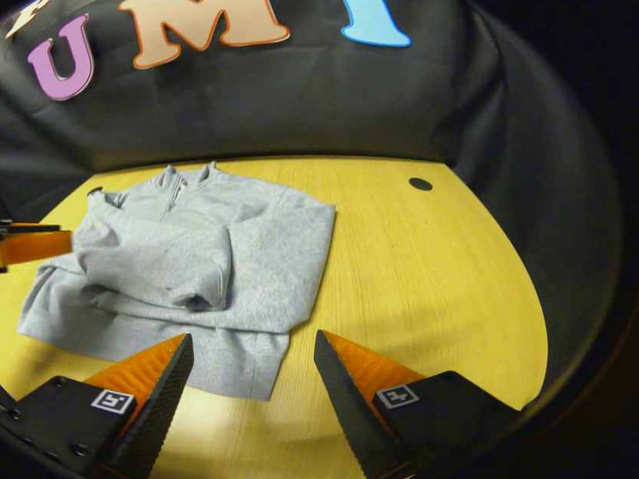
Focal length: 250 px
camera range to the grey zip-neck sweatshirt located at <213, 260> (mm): 263
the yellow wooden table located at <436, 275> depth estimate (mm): 326
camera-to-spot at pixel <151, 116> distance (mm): 449
